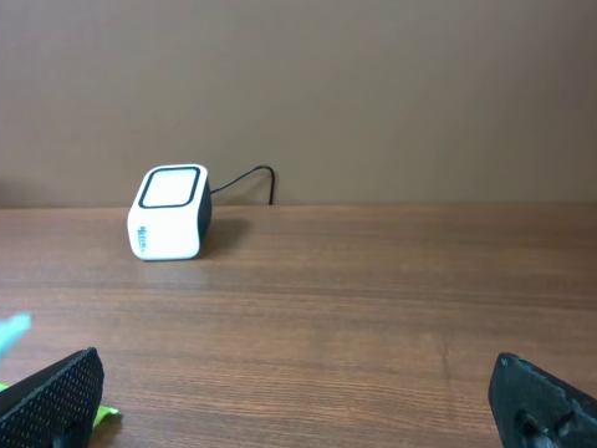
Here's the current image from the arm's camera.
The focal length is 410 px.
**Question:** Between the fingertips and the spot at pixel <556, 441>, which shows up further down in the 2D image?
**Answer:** the spot at pixel <556, 441>

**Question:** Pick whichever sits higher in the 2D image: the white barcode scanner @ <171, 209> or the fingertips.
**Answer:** the white barcode scanner @ <171, 209>

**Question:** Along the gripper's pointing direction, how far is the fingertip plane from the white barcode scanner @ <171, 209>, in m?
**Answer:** 0.381

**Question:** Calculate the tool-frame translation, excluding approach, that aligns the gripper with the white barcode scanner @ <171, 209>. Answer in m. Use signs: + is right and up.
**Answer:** -0.155, -0.119

